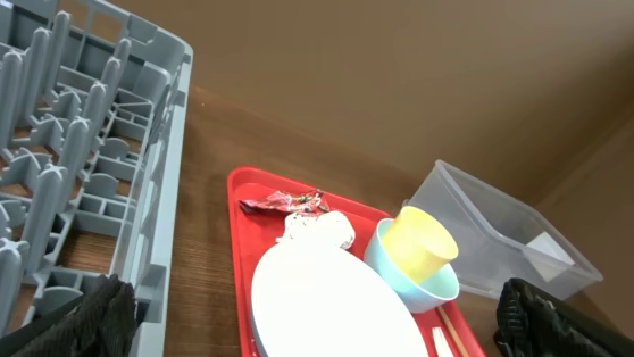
Q: In this picture, the yellow cup at 420,246 is left of the gripper or right?
A: right
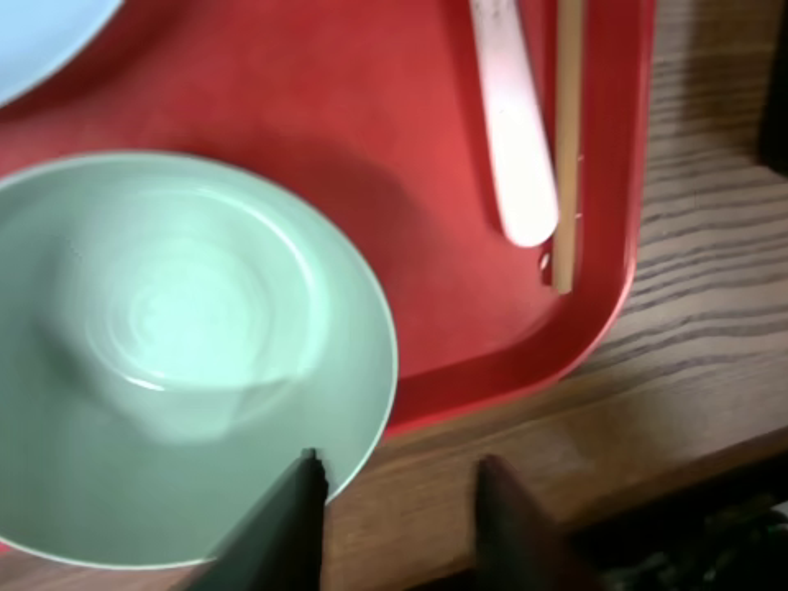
Q: In this picture, the bowl at 135,339 is left of the gripper or right?
A: left
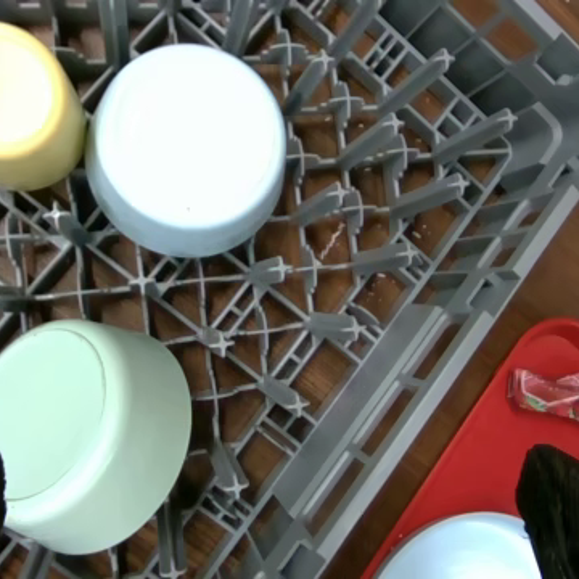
Q: In this picture, the yellow cup at 0,98 is left of the gripper or right?
A: left
